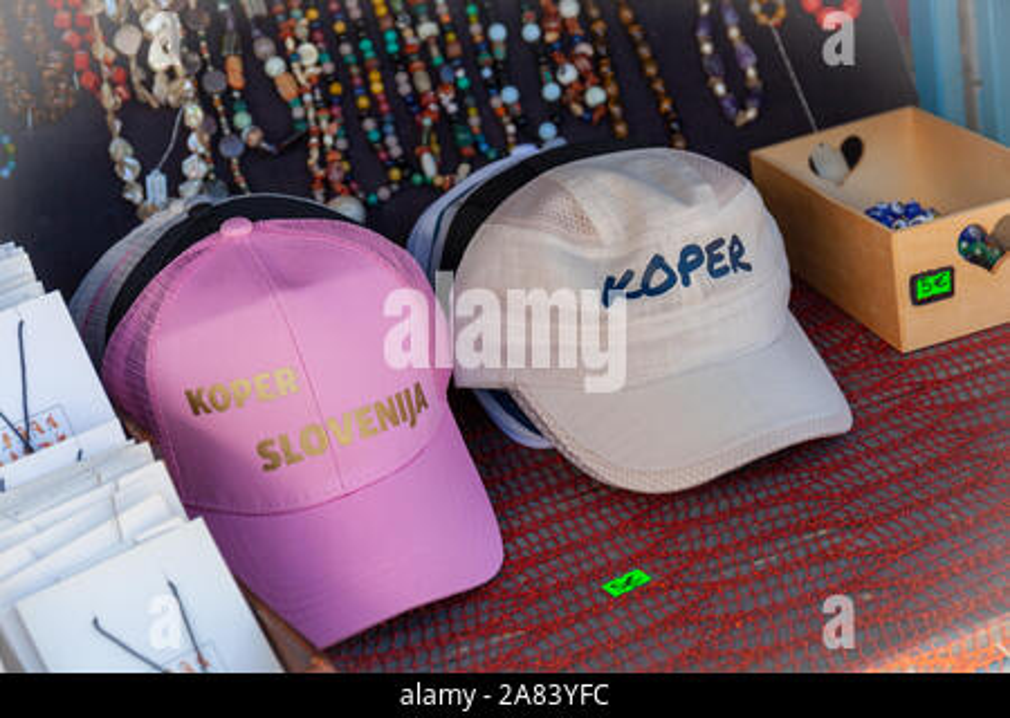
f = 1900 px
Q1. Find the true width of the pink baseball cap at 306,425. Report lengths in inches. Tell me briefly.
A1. About 8.1 in.

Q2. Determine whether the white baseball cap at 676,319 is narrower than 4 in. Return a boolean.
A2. False

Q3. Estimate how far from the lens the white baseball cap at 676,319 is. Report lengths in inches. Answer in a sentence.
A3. That's 39.0 in.

